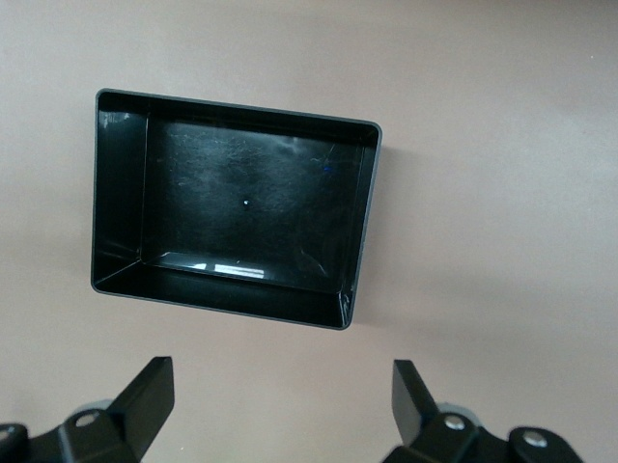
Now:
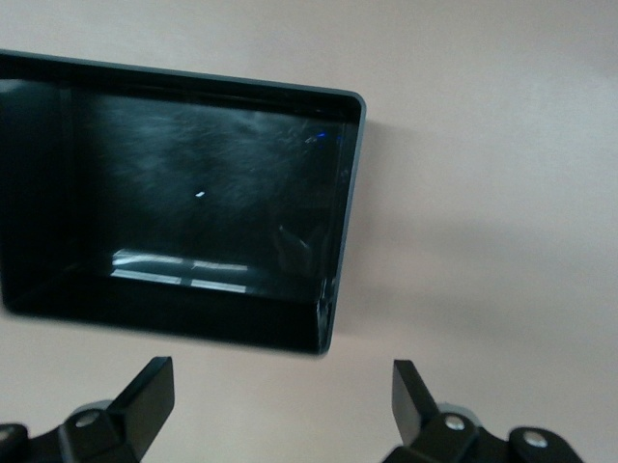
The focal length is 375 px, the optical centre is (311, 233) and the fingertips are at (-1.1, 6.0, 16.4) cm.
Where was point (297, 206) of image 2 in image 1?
[324, 213]
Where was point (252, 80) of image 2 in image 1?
[293, 112]
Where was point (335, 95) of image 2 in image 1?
[360, 124]
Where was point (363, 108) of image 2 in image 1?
[380, 135]
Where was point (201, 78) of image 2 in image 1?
[254, 110]
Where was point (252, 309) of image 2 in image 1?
[286, 294]
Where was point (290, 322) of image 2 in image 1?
[317, 305]
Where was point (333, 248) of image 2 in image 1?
[353, 249]
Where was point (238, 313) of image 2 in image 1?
[275, 296]
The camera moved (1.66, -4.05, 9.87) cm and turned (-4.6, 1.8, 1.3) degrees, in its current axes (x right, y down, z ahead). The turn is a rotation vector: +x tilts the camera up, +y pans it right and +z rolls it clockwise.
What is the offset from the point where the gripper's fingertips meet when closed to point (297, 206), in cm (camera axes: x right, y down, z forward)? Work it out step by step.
Match in image 1: (324, 213)
Lens distortion: small
With the camera's turn undone = (324, 213) rotated by (4.6, -1.8, -1.3) degrees = (311, 182)
Disparity in y = 182 − 206 = -24 px
Pixels from centre = 182 − 233 = -51 px
Depth = (focal length × move down − pixels from centre × move ahead) ÷ disparity = (375 × (-4.05) − (-51) × 9.87) ÷ (-24) = (-1518.75 − (-503.37)) ÷ (-24) = -1015.38 ÷ (-24) = 42.3 cm
Right of the camera = (x − centre x) × depth ÷ focal length = (297 − 311) × 42.3 ÷ 375 = -1.6 cm
Down from the camera = (y − centre y) × depth ÷ focal length = (206 − 233) × 42.3 ÷ 375 = -3.0 cm
From the fingertips = (right, down, depth) − fingertips = (-1.6, -3.0, 42.3) − (-1.1, 6.0, 16.4) = (-0.5, -9.0, 25.9) cm
If I closed now, would that point be between the fingertips? no
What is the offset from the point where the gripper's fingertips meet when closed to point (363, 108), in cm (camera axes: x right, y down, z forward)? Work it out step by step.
Match in image 1: (380, 135)
Lens distortion: small
With the camera's turn undone = (380, 135) rotated by (4.6, -1.8, -1.3) degrees = (367, 101)
Disparity in y = 101 − 108 = -7 px, too small to triangulate
Depth ≈ 30.3 cm
Right of the camera = (x − centre x) × depth ÷ focal length = (363 − 311) × 30.3 ÷ 375 = 4.2 cm
Down from the camera = (y − centre y) × depth ÷ focal length = (108 − 233) × 30.3 ÷ 375 = -10.1 cm
From the fingertips = (right, down, depth) − fingertips = (4.2, -10.1, 30.3) − (-1.1, 6.0, 16.4) = (5.3, -16.1, 13.9) cm
If I closed now, would that point be between the fingertips? no
